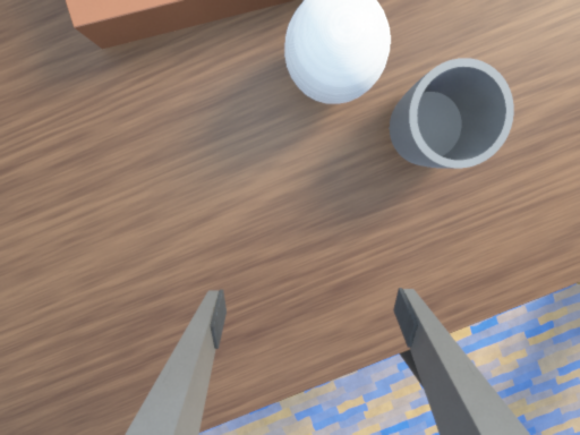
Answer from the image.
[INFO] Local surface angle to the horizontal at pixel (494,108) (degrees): 88
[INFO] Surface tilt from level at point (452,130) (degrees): 0
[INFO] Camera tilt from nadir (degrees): 7
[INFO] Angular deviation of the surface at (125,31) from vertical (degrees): 0
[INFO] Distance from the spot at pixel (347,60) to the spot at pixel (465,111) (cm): 11.0
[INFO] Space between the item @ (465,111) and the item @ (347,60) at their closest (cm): 2.2
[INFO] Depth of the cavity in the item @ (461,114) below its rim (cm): 4.0
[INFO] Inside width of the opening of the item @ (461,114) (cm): 5.5
